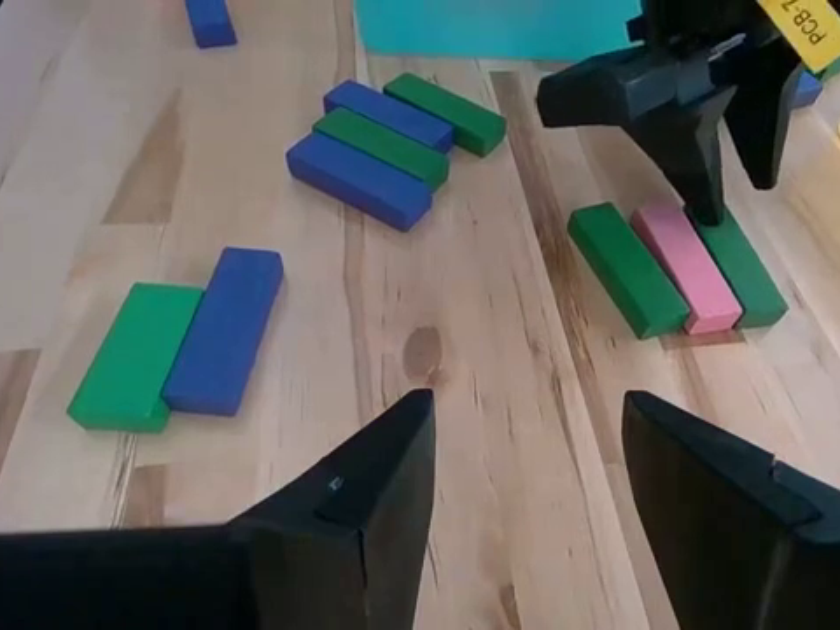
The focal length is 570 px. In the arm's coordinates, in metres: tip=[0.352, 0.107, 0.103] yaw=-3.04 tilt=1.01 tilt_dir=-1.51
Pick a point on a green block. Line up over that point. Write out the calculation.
Green block: at (116, 403)
Spot straight below the gripper: (496, 562)
Offset right in the picture ≈ -0.140 m
Offset up in the picture ≈ 0.046 m
Picture right, in the arm's axes = (cos(yaw), sin(yaw)) = (cos(-3.04), sin(-3.04)) = (-0.995, -0.101)
Picture up, in the arm's axes = (-sin(yaw), cos(yaw)) = (0.101, -0.995)
Move = offset right × picture right + offset up × picture up = -0.140 × (-0.995, -0.101) + 0.046 × (0.101, -0.995) = (0.144, -0.032) m
Goal = tip + move = (0.352, 0.107) + (0.144, -0.032) = (0.496, 0.075) m
Distance to move = √(0.144² + (-0.032)²) = 0.148 m
Already lined up (within 0.02 m)? 0.148 ≥ 0.02, so no
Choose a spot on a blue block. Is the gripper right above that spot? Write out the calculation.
Blue block: at (209, 377)
Spot straight below the gripper: (496, 562)
Offset right in the picture ≈ -0.111 m
Offset up in the picture ≈ 0.060 m
Picture right, in the arm's axes = (cos(yaw), sin(yaw)) = (cos(-3.04), sin(-3.04)) = (-0.995, -0.101)
Picture up, in the arm's axes = (-sin(yaw), cos(yaw)) = (0.101, -0.995)
Move = offset right × picture right + offset up × picture up = -0.111 × (-0.995, -0.101) + 0.060 × (0.101, -0.995) = (0.117, -0.048) m
Goal = tip + move = (0.352, 0.107) + (0.117, -0.048) = (0.469, 0.059) m
Distance to move = √(0.117² + (-0.048)²) = 0.126 m
Lined up (within 0.02 m)? 0.126 ≥ 0.02, so no
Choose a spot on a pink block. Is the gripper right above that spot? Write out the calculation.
Pink block: at (660, 224)
Spot straight below the gripper: (496, 562)
Offset right in the picture ≈ 0.083 m
Offset up in the picture ≈ 0.161 m
Picture right, in the arm's axes = (cos(yaw), sin(yaw)) = (cos(-3.04), sin(-3.04)) = (-0.995, -0.101)
Picture up, in the arm's axes = (-sin(yaw), cos(yaw)) = (0.101, -0.995)
Move = offset right × picture right + offset up × picture up = 0.083 × (-0.995, -0.101) + 0.161 × (0.101, -0.995) = (-0.066, -0.169) m
Goal = tip + move = (0.352, 0.107) + (-0.066, -0.169) = (0.286, -0.062) m
Distance to move = √((-0.066)² + (-0.169)²) = 0.181 m
Lined up (within 0.02 m)? 0.181 ≥ 0.02, so no
